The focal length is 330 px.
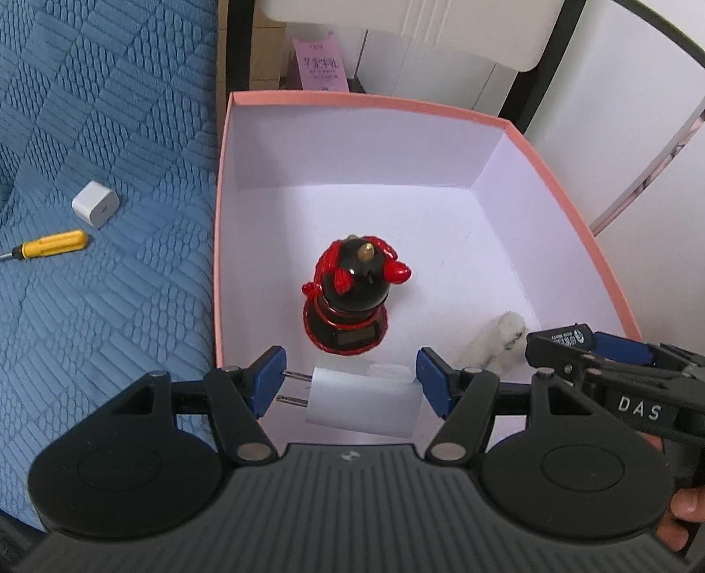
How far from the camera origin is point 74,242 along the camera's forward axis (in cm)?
26.5

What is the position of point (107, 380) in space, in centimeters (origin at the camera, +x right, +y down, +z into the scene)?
(-21.4, 9.2, 22.1)

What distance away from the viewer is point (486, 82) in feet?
1.733

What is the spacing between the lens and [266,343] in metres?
0.274

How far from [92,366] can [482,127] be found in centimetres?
48.0

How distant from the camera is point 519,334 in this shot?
25.1 cm

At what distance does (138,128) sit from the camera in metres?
0.268

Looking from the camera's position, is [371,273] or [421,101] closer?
[371,273]

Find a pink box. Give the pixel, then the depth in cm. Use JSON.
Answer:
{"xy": [533, 242], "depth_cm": 33.5}

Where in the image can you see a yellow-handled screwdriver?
(53, 243)

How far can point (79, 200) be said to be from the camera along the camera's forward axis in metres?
0.273

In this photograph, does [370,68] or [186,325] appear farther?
[370,68]

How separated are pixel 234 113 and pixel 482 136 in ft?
0.916

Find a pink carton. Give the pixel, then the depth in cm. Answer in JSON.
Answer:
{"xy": [318, 62], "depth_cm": 90.5}

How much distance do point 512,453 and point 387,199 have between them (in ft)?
1.175

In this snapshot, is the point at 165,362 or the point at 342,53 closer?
the point at 165,362

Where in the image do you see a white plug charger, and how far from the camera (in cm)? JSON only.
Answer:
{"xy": [364, 403], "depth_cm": 13.3}

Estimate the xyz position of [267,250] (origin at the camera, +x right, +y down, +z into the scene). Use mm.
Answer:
(-82, -25, 319)

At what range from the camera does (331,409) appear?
0.438ft

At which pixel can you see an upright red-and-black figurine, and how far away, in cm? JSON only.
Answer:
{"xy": [350, 300], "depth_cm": 23.5}

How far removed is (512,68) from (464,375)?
1.181 feet

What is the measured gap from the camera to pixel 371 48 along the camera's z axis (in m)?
0.943

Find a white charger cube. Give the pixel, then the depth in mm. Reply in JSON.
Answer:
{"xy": [96, 204], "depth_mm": 275}
